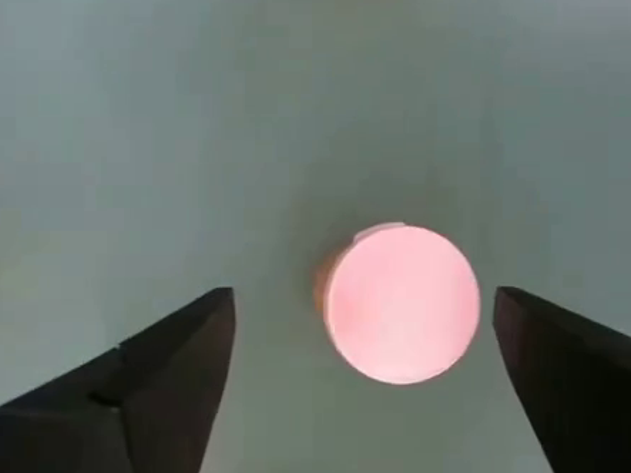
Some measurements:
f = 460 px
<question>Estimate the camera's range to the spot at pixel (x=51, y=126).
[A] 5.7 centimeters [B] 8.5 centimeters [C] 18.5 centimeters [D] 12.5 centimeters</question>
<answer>[C]</answer>
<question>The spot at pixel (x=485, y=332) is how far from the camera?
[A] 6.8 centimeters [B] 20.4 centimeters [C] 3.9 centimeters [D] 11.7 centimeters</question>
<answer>[B]</answer>
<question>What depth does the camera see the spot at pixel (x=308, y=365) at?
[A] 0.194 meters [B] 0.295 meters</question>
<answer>[A]</answer>
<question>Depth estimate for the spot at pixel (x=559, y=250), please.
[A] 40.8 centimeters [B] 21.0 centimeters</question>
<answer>[B]</answer>
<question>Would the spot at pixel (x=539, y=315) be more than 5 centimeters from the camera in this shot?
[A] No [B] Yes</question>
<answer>[B]</answer>
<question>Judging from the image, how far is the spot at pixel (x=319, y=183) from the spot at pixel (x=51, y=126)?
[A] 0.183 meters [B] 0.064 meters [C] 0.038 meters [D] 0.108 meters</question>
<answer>[D]</answer>
